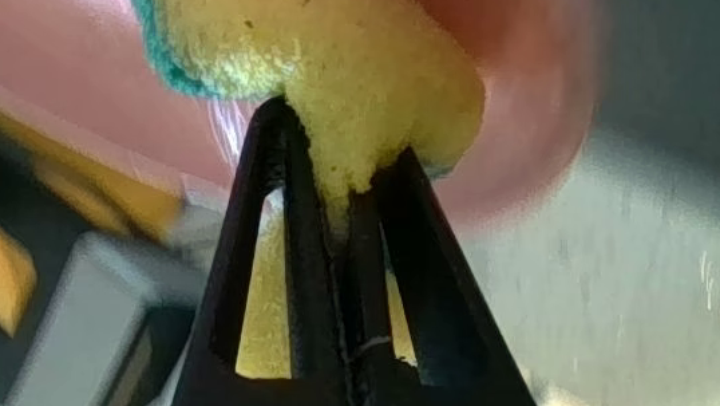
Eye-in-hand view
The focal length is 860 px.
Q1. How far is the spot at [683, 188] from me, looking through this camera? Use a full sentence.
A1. In this image, the depth of the spot at [683, 188] is roughly 27.8 cm.

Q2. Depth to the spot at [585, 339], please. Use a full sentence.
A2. From the viewpoint of this photo, the spot at [585, 339] is 31.8 cm away.

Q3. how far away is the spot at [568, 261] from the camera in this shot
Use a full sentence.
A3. The depth at the spot at [568, 261] is 31.0 cm.

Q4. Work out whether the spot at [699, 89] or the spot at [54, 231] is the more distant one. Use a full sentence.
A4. When the spot at [699, 89] and the spot at [54, 231] are compared by camera distance, the farther is the spot at [54, 231].

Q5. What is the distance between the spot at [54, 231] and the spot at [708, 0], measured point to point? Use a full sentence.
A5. The distance separating the spot at [54, 231] and the spot at [708, 0] is roughly 36.1 cm.

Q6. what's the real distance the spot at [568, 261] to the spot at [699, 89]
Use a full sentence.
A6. The distance from the spot at [568, 261] to the spot at [699, 89] is 7.7 cm.

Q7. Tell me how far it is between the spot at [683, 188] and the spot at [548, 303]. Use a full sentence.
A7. Going straight from the spot at [683, 188] to the spot at [548, 303] covers 6.6 cm.

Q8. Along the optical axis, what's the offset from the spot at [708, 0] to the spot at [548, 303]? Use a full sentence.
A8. Behind the spot at [708, 0], at a greater camera distance, sits the spot at [548, 303], by 7.4 cm.

